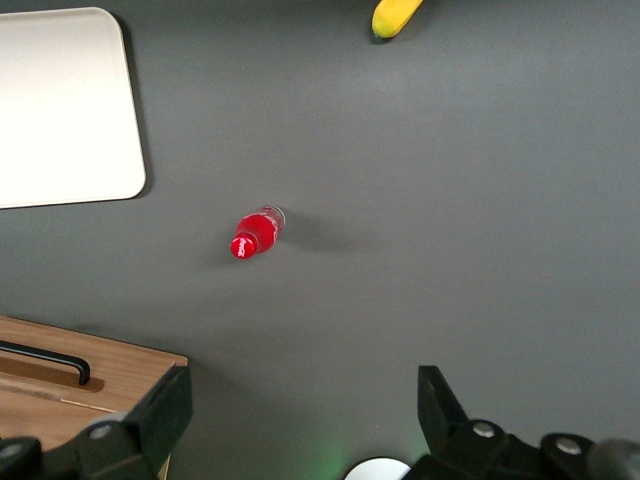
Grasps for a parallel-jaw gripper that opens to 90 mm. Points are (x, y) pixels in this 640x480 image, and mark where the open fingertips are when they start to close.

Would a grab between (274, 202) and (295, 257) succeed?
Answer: No

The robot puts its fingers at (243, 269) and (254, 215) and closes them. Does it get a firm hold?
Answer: Yes

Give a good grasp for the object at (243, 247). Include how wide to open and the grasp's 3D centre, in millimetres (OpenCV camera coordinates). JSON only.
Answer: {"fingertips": [[239, 214], [259, 270]], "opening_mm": 74, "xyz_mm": [-93, 2, 476]}

